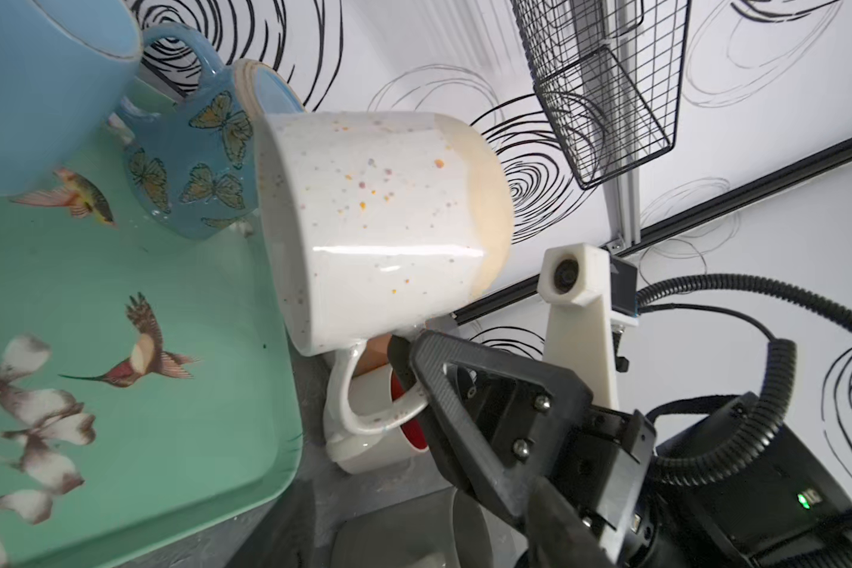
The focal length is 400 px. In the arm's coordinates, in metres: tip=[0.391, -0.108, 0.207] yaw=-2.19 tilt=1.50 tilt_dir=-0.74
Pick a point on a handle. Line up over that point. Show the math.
Handle: pixel (341, 407)
Spot straight below the gripper: below the image
Offset right in the image ≈ 0.018 m
Offset up in the image ≈ 0.052 m
Image right, in the arm's axes = (cos(yaw), sin(yaw)) = (cos(-2.19), sin(-2.19)) = (-0.580, -0.814)
Image up, in the arm's axes = (-sin(yaw), cos(yaw)) = (0.814, -0.580)
Move = offset right * image right + offset up * image up = 0.018 * (-0.580, -0.814) + 0.052 * (0.814, -0.580) = (0.032, -0.045) m
Target = tip + move = (0.391, -0.108) + (0.032, -0.045) = (0.423, -0.153) m
Length of the move = sqrt(0.032^2 + (-0.045)^2) = 0.055 m
Lined up already (within 0.02 m)? 0.055 >= 0.02, so no
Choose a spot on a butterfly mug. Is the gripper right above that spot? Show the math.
Butterfly mug: pixel (190, 176)
Spot straight below the gripper: below the image
Offset right in the image ≈ -0.064 m
Offset up in the image ≈ 0.215 m
Image right, in the arm's axes = (cos(yaw), sin(yaw)) = (cos(-2.19), sin(-2.19)) = (-0.580, -0.814)
Image up, in the arm's axes = (-sin(yaw), cos(yaw)) = (0.814, -0.580)
Move = offset right * image right + offset up * image up = -0.064 * (-0.580, -0.814) + 0.215 * (0.814, -0.580) = (0.212, -0.073) m
Target = tip + move = (0.391, -0.108) + (0.212, -0.073) = (0.603, -0.181) m
Length of the move = sqrt(0.212^2 + (-0.073)^2) = 0.224 m
Lined up (within 0.02 m)? 0.224 >= 0.02, so no
